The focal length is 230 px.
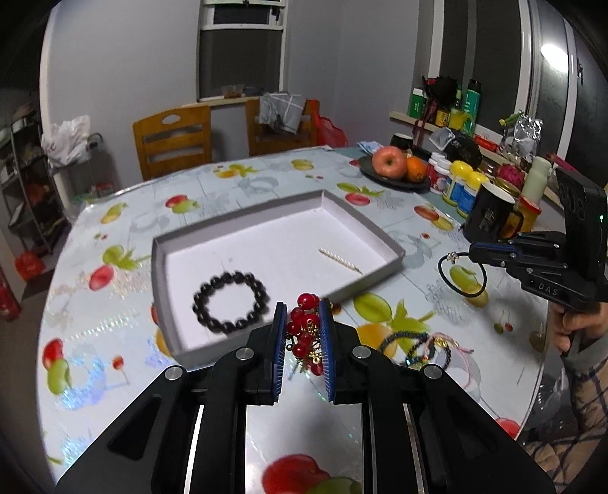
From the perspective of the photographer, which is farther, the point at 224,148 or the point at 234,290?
the point at 224,148

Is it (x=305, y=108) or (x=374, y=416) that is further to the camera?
(x=305, y=108)

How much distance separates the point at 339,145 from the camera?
1215 millimetres

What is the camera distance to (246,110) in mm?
1032

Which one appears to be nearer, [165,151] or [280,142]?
[165,151]

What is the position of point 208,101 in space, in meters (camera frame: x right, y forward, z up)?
(-0.538, 1.033, 0.840)

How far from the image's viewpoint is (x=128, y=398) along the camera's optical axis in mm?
147

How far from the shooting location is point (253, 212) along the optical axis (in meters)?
0.354

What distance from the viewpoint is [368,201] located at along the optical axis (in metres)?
0.466

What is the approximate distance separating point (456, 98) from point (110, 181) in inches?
72.37

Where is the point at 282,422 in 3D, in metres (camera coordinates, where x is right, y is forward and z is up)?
(-0.019, 0.161, -0.146)

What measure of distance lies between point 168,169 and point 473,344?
4.372 ft

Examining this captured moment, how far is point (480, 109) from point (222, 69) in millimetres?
1355

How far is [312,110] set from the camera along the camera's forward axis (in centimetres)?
114.2

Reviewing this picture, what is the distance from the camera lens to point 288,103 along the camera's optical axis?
1.089 metres

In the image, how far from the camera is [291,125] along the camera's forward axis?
3.747 ft

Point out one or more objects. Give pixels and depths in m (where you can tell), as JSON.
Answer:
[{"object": "red bead bracelet", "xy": [304, 331]}, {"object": "fruit plate", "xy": [395, 178], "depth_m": 0.509}, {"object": "black mug", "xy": [490, 216], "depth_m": 0.329}, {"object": "black bead bracelet", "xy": [230, 302]}, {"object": "table", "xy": [114, 304], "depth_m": 0.228}, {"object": "grey tray", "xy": [167, 247], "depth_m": 0.299}]

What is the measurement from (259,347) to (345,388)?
0.036m
